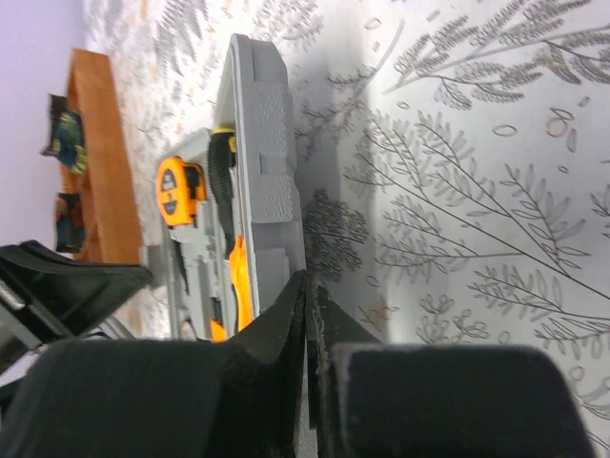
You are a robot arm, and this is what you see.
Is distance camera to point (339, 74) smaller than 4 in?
no
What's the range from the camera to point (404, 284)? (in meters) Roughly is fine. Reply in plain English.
From the viewpoint of this photo, point (404, 284) is 0.17 m away.
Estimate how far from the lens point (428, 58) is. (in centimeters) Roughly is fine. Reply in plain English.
The camera is separated from point (428, 58) by 15 cm.
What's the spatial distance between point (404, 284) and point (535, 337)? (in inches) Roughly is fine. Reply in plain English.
In the real scene, point (404, 284) and point (535, 337) are separated by 2 in, point to point.
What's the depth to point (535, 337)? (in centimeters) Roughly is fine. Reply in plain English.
Point (535, 337) is at a depth of 13 cm.
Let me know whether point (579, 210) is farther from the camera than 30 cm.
no
